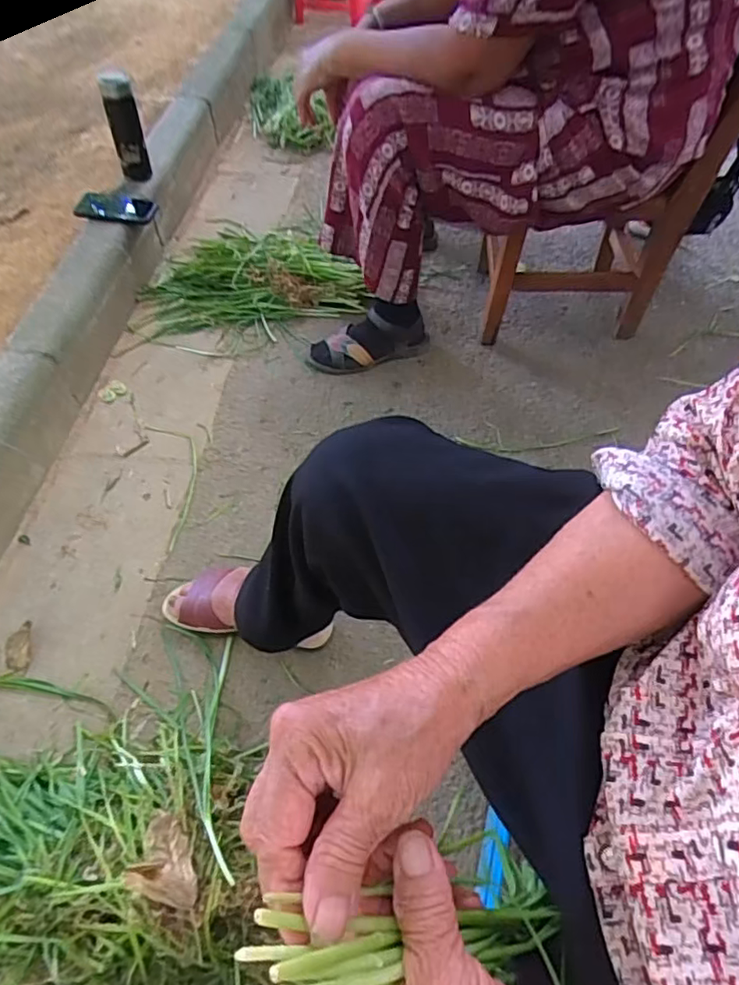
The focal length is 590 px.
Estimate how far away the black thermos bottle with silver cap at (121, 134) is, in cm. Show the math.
Edge pixels: (111, 71), (140, 183)
True span ≈ 24.1 cm
Span in pixels = √((140 − 111)² + (183 − 71)²) = 116 px
Depth = focal length × true span / span in pixels = 590 × 24.1 / 116 = 122.6 cm
